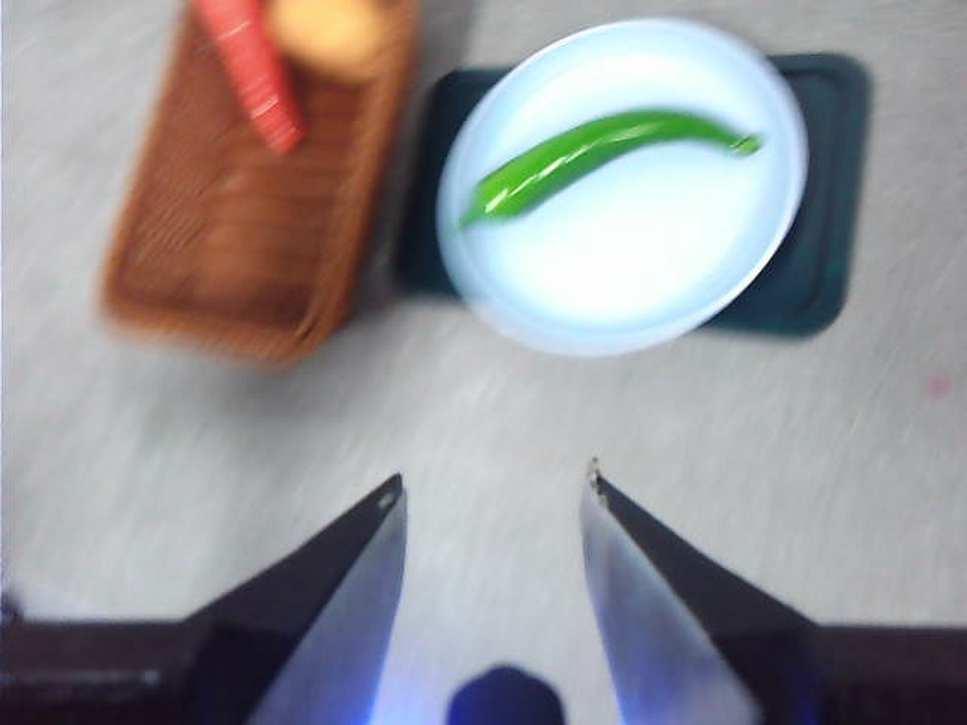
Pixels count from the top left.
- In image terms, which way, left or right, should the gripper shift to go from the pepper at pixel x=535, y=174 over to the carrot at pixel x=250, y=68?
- Left
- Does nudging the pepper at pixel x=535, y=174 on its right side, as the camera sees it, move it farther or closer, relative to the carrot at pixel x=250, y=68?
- Closer
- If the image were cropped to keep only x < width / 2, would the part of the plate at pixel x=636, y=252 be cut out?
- Yes
